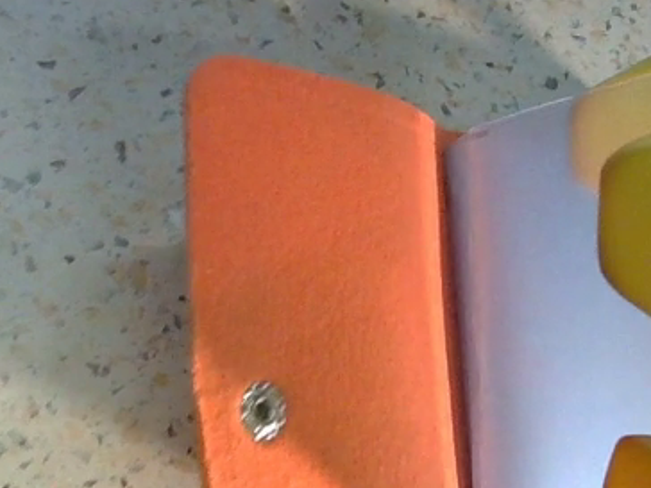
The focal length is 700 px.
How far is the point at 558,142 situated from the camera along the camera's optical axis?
125 millimetres

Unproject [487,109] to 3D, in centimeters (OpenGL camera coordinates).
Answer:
(3.7, 3.1, -16.4)

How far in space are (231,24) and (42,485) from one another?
0.318ft

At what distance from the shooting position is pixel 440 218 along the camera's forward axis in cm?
14.0

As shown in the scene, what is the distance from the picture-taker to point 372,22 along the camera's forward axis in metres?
0.156

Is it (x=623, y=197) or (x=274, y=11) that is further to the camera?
(x=274, y=11)

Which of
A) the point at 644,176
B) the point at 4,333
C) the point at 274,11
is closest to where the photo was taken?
the point at 644,176

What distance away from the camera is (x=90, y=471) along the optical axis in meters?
0.124

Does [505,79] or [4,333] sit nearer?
[4,333]

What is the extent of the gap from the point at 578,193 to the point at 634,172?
0.178 feet

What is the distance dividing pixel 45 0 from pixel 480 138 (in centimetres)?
9.0

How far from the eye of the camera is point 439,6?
0.163 metres

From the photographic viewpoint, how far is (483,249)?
137mm

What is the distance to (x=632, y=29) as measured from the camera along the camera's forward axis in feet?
0.604

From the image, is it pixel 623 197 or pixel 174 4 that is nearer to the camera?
pixel 623 197

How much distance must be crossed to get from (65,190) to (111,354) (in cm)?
3.2

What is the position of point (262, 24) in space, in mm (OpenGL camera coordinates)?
(-14, 47, -146)

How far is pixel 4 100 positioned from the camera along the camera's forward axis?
0.410 feet

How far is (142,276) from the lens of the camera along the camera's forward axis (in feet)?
0.430

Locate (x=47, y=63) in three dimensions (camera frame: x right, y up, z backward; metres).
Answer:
(-0.054, 0.035, -0.129)

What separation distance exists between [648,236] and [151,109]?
0.315 ft

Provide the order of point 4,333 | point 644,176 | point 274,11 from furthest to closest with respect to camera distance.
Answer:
point 274,11, point 4,333, point 644,176
